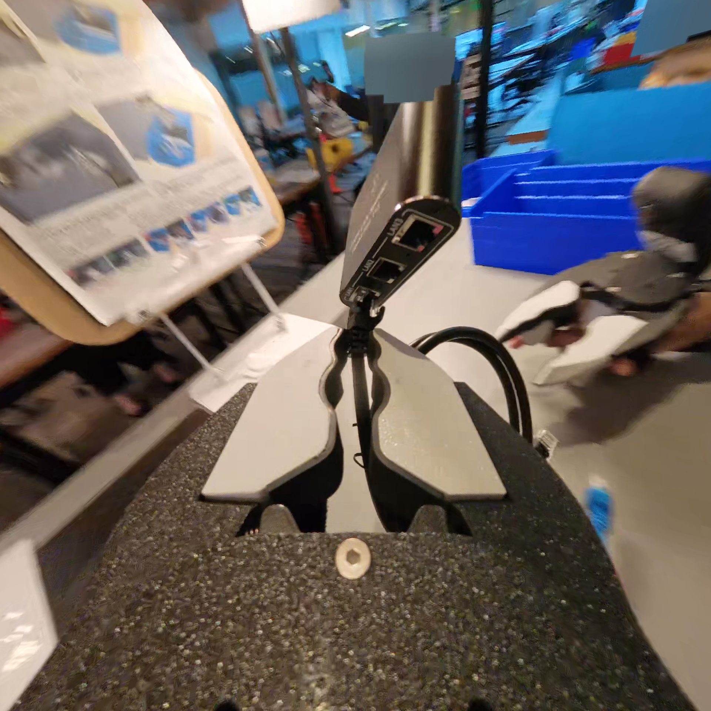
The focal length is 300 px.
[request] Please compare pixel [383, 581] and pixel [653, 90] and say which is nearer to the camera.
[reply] Pixel [383, 581].
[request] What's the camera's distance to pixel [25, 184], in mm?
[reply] 293 mm.
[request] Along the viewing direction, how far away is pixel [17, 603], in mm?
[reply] 300 mm.
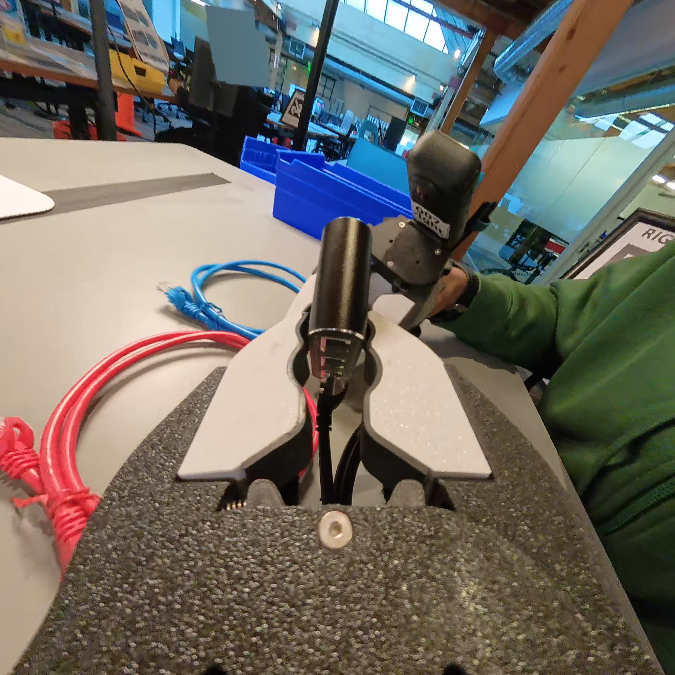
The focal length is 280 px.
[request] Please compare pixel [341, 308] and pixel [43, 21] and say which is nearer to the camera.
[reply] Pixel [341, 308].
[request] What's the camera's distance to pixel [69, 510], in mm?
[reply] 118 mm.
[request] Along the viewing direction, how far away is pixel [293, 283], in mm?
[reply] 355 mm.
